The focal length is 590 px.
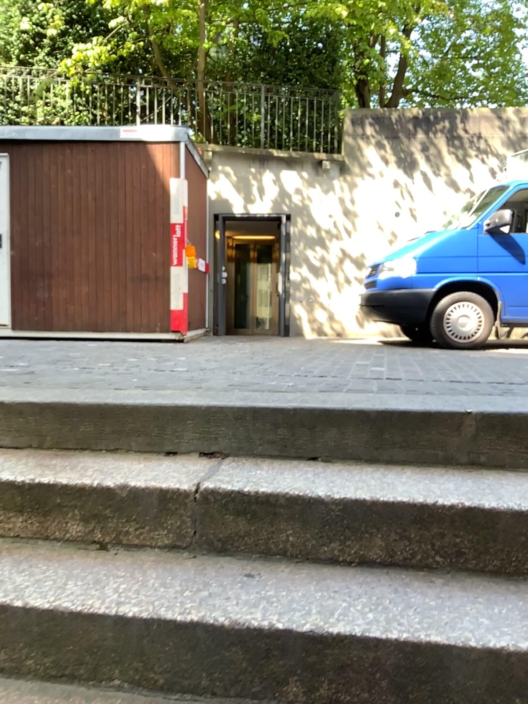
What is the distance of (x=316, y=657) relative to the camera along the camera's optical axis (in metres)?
1.13

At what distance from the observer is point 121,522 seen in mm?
1512

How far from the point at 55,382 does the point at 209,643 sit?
1.40 metres

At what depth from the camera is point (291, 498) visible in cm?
142

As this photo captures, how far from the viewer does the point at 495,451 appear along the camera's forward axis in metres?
1.62

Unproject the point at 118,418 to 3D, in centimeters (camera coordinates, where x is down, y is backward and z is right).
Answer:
(21, -183, -45)

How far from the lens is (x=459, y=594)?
1255 mm

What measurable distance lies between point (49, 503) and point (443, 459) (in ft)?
3.49

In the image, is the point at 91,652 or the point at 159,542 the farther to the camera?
the point at 159,542

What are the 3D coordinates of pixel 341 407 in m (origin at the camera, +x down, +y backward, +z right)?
(0.17, -1.72, 0.22)

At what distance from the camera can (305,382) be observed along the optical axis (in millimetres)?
2260

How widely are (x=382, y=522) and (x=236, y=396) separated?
0.72 metres

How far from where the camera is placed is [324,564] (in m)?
1.41

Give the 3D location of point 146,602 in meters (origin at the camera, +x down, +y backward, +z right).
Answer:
(0.53, -1.24, -0.25)

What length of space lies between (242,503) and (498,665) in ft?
2.10

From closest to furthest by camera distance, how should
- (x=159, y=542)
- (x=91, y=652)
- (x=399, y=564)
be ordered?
(x=91, y=652), (x=399, y=564), (x=159, y=542)

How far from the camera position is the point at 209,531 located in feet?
4.84

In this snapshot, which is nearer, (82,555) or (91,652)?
(91,652)

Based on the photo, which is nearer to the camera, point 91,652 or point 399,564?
point 91,652

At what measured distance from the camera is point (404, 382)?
2.16 metres

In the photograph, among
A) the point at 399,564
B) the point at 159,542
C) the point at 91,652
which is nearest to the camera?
the point at 91,652

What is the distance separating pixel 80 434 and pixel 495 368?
163 cm

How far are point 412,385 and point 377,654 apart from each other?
113 centimetres
